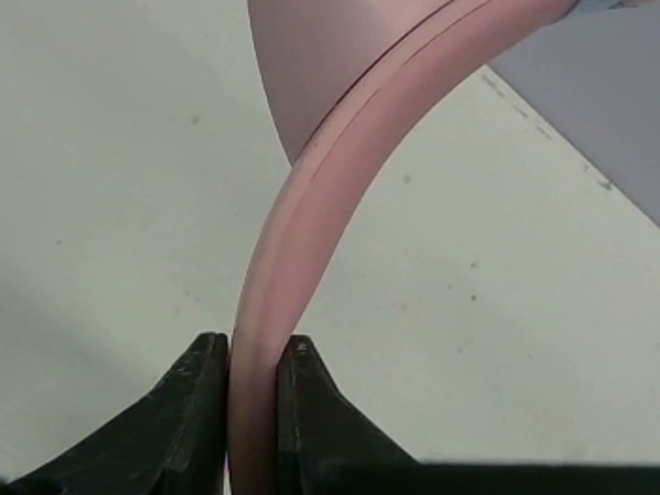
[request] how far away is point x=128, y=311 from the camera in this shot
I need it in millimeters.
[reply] Roughly 446 mm.
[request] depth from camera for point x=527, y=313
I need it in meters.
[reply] Roughly 0.620 m.
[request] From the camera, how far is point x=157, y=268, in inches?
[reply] Roughly 18.2 in.
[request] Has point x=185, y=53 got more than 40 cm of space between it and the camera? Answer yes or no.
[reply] Yes.
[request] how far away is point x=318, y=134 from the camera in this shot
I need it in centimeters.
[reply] Roughly 12.6 cm.
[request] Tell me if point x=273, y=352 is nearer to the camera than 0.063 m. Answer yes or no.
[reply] No.
